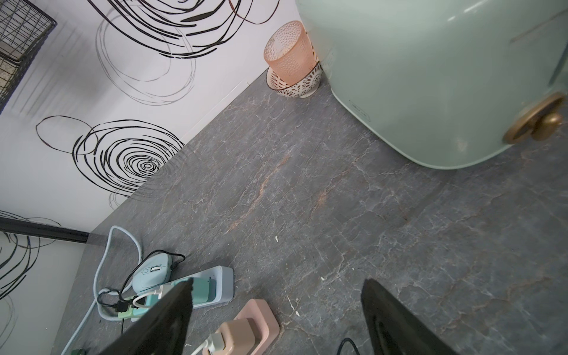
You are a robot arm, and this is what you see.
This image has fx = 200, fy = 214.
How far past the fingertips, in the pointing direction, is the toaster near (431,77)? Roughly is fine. ~77 mm
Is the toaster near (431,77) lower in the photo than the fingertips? no
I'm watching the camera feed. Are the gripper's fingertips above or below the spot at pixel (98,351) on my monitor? above
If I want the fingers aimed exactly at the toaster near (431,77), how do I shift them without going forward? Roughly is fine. right: 96 mm and up: 84 mm
